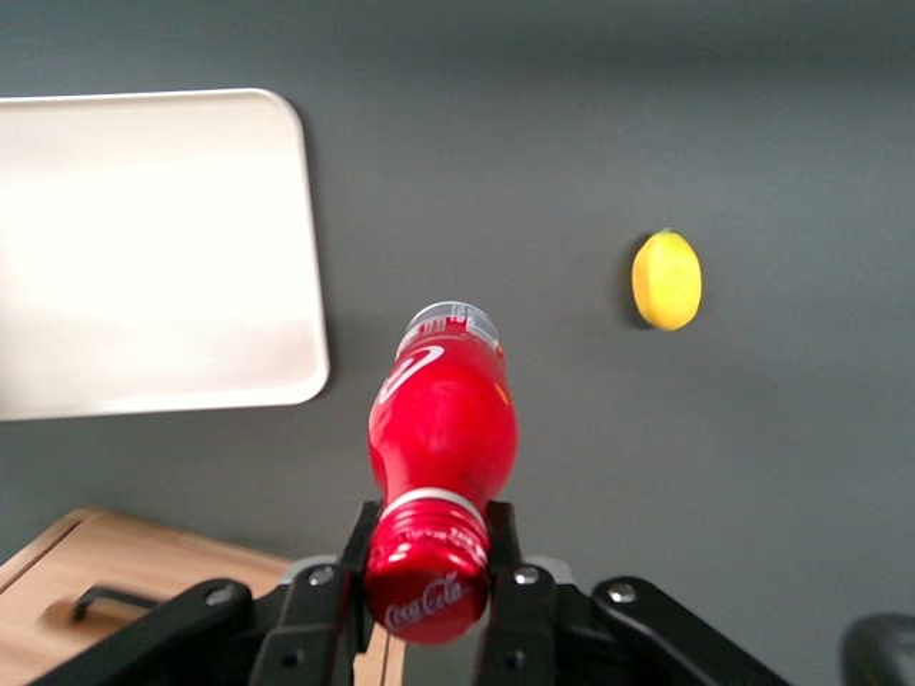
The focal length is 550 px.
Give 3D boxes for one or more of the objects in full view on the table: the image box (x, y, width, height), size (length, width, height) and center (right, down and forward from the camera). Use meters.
- yellow lemon: [632, 229, 70, 103], [0.081, 0.050, 0.045], [0.174, -0.055, 0.471] m

